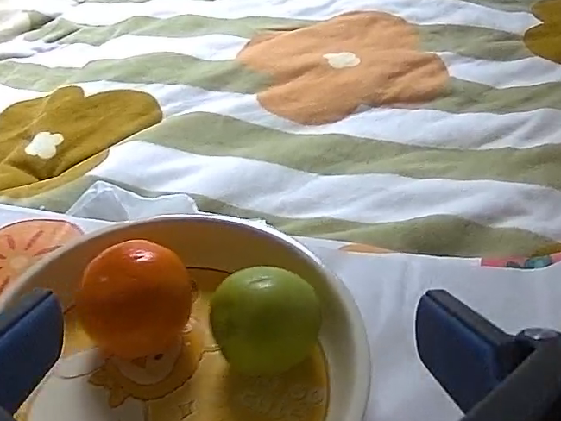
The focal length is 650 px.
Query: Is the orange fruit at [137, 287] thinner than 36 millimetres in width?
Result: Nope
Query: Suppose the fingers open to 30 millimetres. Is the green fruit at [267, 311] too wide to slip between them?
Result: Yep
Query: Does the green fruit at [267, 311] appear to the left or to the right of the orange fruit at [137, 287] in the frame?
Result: Right
